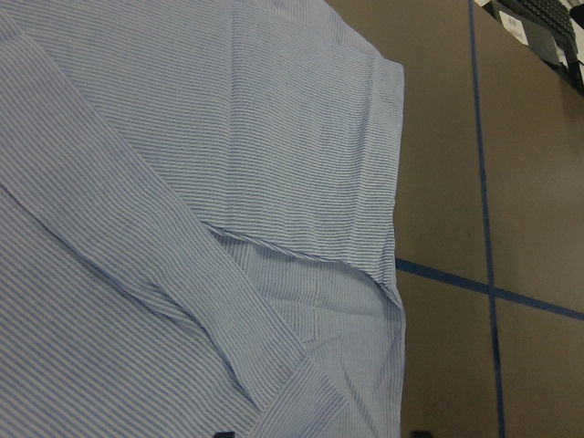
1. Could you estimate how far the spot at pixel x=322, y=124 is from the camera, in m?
around 0.340 m
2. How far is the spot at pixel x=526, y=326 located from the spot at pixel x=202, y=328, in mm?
around 373 mm
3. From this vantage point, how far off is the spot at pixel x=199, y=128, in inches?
around 10.7 in
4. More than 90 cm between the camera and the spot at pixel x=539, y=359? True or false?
false
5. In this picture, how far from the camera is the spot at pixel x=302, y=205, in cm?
around 30.3 cm
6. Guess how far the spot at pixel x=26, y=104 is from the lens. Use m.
around 0.216 m
